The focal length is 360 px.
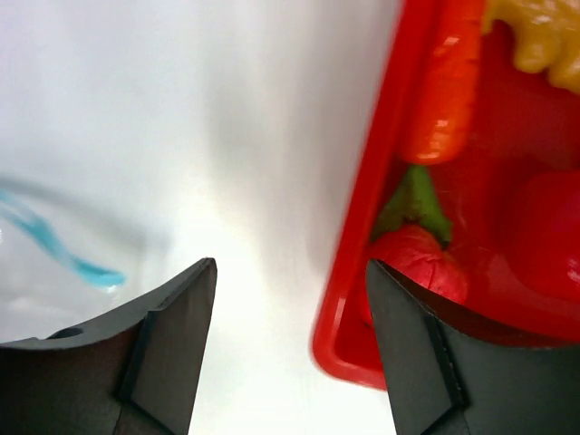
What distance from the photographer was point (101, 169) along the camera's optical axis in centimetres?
26.6

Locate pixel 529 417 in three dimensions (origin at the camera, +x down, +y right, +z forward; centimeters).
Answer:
(2.9, 3.5, 5.3)

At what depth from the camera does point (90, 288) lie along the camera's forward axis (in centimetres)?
29.1

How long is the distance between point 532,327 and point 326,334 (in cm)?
16.7

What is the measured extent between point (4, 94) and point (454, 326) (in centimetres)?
33.1

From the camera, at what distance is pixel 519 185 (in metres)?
0.23

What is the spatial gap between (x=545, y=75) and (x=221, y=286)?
0.856ft

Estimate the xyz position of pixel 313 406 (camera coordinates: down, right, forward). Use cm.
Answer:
(15.5, 1.6, 29.5)

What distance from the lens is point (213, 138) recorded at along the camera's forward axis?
0.25 meters

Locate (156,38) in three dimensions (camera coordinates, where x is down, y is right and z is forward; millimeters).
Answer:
(-125, -94, 240)

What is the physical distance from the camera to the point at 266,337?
284mm

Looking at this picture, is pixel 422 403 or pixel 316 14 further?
pixel 316 14

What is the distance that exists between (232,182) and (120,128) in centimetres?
9.1

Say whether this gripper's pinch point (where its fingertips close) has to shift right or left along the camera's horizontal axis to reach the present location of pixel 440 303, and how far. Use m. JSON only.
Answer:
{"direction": "right", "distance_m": 0.041}

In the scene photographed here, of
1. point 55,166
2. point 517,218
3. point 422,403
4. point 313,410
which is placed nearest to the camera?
point 422,403

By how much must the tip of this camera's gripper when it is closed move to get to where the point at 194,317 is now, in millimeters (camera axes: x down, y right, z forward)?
(13, -31, -31)

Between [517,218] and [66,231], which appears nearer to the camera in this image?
[517,218]

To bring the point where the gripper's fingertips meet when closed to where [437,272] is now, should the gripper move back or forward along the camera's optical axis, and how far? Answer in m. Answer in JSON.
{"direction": "forward", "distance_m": 0.042}

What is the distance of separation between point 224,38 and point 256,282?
0.17 m

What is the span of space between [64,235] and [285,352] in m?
0.20

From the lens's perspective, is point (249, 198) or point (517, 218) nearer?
point (517, 218)

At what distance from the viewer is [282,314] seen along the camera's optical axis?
278mm

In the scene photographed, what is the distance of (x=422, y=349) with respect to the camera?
86 mm

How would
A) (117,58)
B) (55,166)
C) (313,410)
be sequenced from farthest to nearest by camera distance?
(313,410), (55,166), (117,58)

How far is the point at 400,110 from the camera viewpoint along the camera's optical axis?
163 mm

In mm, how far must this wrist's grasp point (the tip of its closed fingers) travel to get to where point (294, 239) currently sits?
114

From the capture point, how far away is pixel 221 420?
309mm
